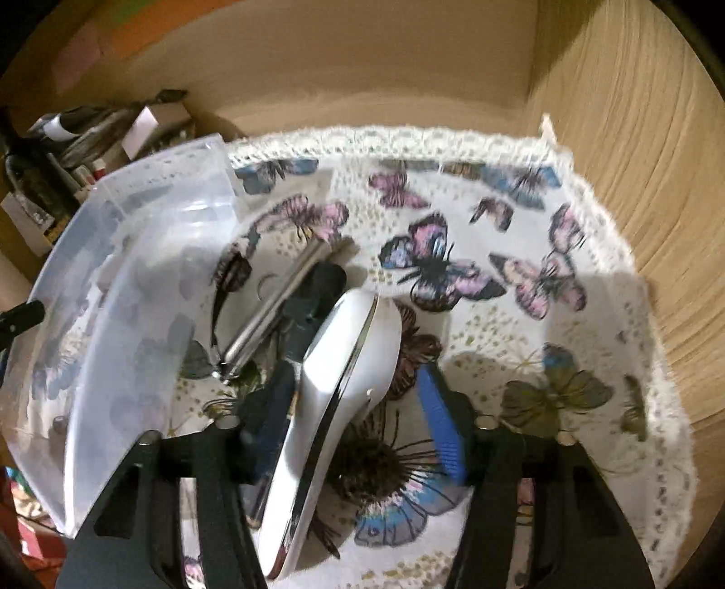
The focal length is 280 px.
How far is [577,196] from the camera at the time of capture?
0.165 metres

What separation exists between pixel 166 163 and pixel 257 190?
91 millimetres

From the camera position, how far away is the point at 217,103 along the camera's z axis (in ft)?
0.871

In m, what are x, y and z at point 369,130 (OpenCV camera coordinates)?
(0.013, -0.165, 0.237)

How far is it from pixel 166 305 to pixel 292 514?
169 millimetres

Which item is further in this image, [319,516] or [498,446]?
[319,516]

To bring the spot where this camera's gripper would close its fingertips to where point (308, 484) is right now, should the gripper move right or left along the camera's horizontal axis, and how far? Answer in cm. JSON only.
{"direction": "left", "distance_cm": 2.0}

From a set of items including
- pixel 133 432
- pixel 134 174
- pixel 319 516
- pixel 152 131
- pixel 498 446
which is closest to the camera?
pixel 498 446

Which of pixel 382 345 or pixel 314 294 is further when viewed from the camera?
pixel 314 294

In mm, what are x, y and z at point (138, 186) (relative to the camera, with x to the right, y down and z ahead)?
(-213, -111, 197)

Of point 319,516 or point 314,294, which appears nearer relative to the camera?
point 319,516

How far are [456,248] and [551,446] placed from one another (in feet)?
0.473

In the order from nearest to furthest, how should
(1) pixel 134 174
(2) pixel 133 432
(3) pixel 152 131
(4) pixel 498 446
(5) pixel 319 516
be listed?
1. (4) pixel 498 446
2. (5) pixel 319 516
3. (2) pixel 133 432
4. (1) pixel 134 174
5. (3) pixel 152 131

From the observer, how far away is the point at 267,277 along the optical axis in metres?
0.181

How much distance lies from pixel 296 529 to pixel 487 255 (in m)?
0.192

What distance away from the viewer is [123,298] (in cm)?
18.5

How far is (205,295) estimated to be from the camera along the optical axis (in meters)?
0.178

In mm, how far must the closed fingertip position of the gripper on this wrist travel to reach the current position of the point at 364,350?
26

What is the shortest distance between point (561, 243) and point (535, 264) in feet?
0.134

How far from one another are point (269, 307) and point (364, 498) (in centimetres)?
11.4

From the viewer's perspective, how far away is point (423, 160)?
23.6cm

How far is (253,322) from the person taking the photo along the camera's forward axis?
5.94 inches

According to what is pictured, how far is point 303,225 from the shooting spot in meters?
0.205

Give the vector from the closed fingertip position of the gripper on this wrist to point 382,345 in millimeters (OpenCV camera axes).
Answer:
(10, -18, -16)

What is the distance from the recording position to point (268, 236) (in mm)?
202

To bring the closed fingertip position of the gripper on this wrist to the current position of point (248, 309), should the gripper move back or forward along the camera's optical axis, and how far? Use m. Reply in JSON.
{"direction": "forward", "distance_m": 0.040}

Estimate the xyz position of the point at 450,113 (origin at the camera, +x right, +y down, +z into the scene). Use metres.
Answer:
(0.114, -0.225, 0.269)
